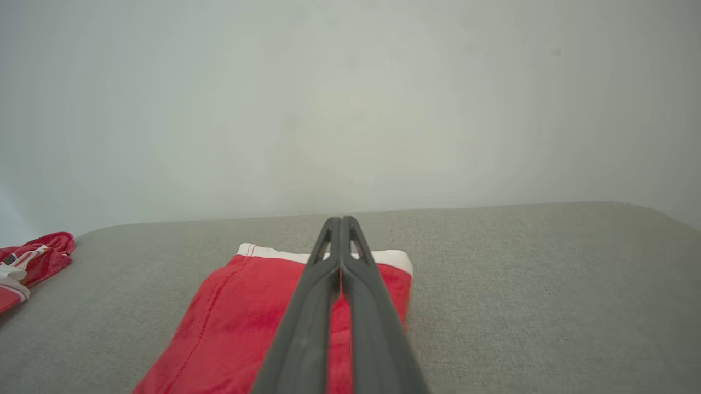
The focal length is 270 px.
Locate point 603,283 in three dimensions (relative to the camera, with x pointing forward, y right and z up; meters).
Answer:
(0.236, 0.233, -0.061)

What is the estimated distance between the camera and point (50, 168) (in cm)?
72.8

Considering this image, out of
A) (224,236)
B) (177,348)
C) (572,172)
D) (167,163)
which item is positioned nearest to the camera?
(177,348)

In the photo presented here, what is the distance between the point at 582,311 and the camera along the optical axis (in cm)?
21.5

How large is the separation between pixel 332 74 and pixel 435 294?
443mm

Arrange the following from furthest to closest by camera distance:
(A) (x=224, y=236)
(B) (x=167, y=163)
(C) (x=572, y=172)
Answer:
1. (B) (x=167, y=163)
2. (C) (x=572, y=172)
3. (A) (x=224, y=236)

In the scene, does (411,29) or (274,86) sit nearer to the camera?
(411,29)

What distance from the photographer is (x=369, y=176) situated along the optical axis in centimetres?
57.2

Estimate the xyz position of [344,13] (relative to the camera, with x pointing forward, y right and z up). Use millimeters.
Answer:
(464, -9, 359)

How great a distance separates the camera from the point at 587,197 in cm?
50.9

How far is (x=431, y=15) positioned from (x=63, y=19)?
79.0 centimetres

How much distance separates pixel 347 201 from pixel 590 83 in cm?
48.8

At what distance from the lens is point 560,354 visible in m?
0.188

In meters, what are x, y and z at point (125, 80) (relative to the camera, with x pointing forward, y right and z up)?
(0.583, -0.503, 0.309)

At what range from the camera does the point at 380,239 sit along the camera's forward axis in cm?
35.0

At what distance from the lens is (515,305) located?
0.755 feet

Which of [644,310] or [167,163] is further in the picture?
[167,163]

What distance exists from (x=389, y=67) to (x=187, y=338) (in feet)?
1.650

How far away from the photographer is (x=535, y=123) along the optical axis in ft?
1.564

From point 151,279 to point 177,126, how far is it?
42.0 centimetres

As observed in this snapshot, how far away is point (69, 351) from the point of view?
0.815ft

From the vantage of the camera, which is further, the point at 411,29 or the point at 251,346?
the point at 411,29

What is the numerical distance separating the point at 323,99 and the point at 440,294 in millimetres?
433
